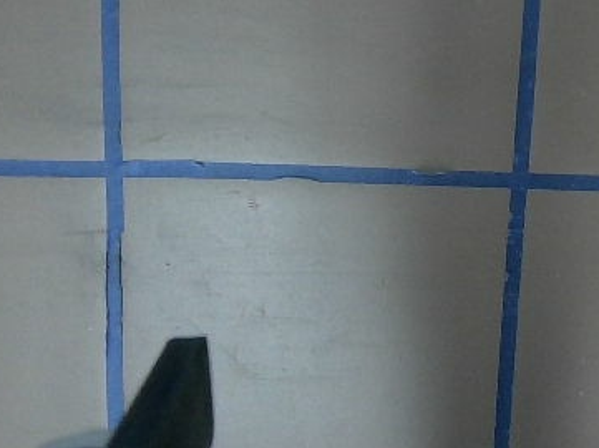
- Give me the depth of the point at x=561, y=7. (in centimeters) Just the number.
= 42.4
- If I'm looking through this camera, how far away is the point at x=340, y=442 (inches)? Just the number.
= 19.6
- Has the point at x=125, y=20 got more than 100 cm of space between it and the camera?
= No
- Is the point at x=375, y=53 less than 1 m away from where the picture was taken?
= Yes
